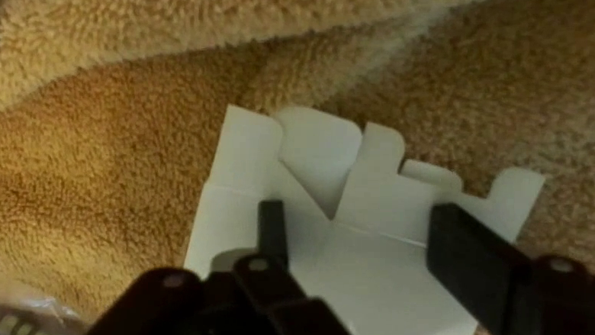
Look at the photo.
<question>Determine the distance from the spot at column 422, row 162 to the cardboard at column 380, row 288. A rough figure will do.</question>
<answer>4 cm.</answer>
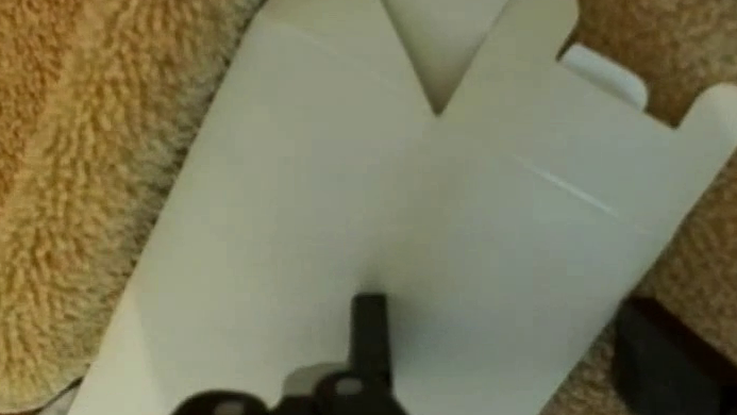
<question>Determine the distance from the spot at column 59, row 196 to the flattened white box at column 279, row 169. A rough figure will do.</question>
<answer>4 cm.</answer>
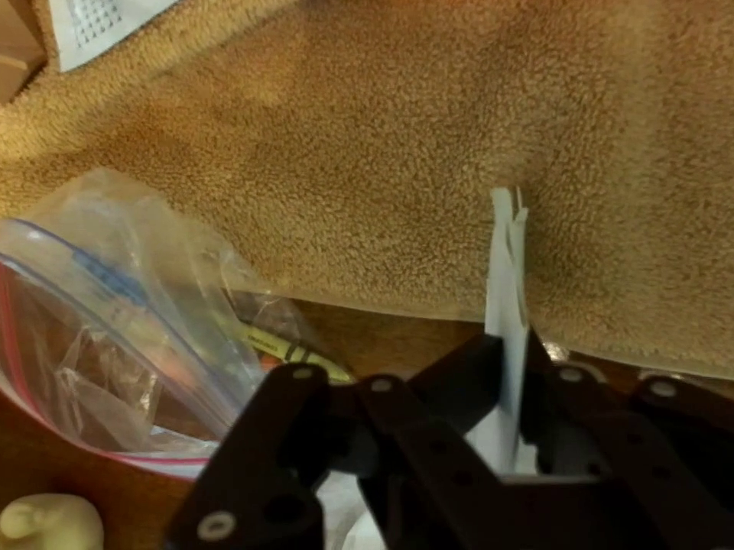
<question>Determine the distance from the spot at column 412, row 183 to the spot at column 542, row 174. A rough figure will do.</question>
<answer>5 cm.</answer>
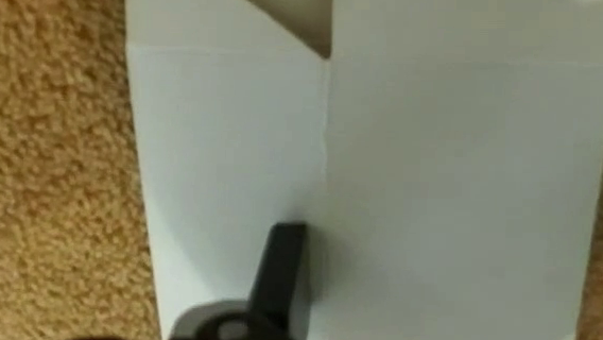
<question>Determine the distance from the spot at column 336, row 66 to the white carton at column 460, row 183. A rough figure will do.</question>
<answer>3 cm.</answer>
